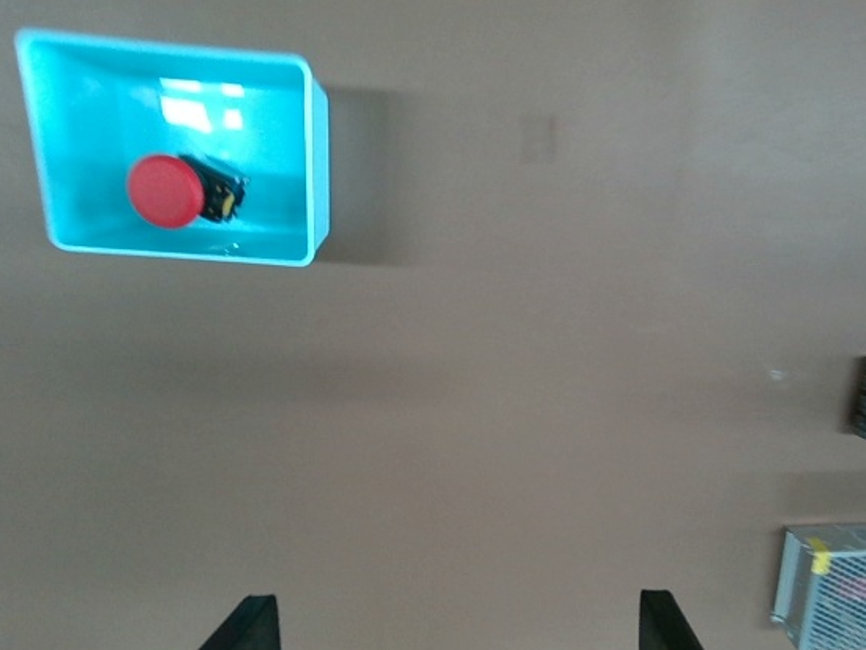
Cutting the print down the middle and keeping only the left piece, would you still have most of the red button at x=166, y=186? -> yes
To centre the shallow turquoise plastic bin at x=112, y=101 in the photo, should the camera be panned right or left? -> left
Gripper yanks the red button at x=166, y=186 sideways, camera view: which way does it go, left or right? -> right
